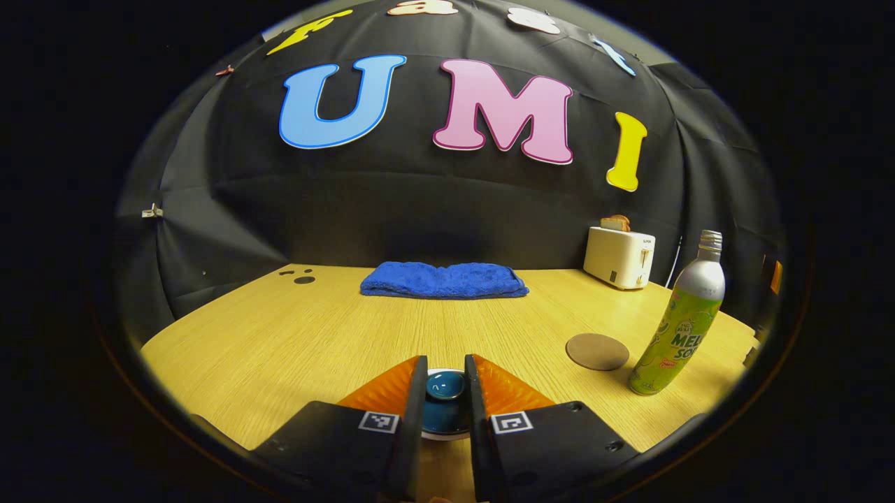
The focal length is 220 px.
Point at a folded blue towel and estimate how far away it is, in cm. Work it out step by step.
Pixel: (444, 280)
Edges: (364, 279), (523, 282)
Size in the image = √((523 − 364)² + (282 − 279)²) = 159 px
Physical size ≈ 32.7 cm
Distance = focal length × physical size ÷ size in the image = 220 × 32.7 ÷ 159 = 45.2 cm
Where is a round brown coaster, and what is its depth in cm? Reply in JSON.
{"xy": [597, 352], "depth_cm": 20.1}
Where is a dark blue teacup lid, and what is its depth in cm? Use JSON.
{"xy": [446, 386], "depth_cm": 10.8}
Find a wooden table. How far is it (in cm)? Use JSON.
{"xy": [280, 329], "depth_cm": 23.1}
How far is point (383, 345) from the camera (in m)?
0.241
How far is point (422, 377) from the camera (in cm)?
11.0
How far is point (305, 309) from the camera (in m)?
0.310
